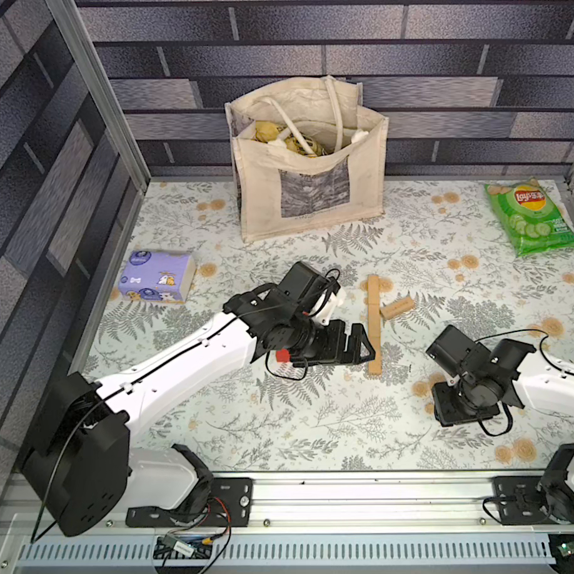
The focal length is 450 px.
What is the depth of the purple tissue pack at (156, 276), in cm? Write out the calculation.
Edges: (155, 301), (158, 252)
Actual size ~ 10.7 cm
Size in the image = sqrt((158 - 155)**2 + (301 - 252)**2) = 49 px
Distance from the camera = focal length * actual size / size in the image = 450 * 10.7 / 49 = 98.3 cm
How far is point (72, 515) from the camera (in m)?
0.410
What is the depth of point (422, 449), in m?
0.809
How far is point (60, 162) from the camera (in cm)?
91.7
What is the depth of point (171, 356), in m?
0.503
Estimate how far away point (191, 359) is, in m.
0.508
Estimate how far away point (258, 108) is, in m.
1.011
